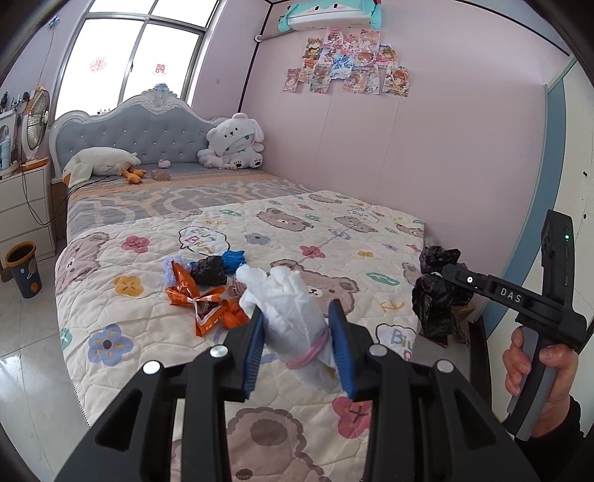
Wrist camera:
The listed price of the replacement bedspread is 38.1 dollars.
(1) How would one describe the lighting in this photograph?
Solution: Bright, with daylight from the window
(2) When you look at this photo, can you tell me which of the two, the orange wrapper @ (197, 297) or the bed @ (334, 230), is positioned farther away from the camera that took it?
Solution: The bed.
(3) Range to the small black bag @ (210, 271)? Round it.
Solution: About 42 cm.
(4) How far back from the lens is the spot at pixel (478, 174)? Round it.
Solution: About 118 cm.
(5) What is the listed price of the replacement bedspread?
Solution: 38.1 dollars
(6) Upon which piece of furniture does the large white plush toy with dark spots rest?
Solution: On the bed
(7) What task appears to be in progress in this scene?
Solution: A gripper appears to be picking up crumpled items from a bed.
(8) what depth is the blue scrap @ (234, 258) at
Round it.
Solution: About 53 cm.
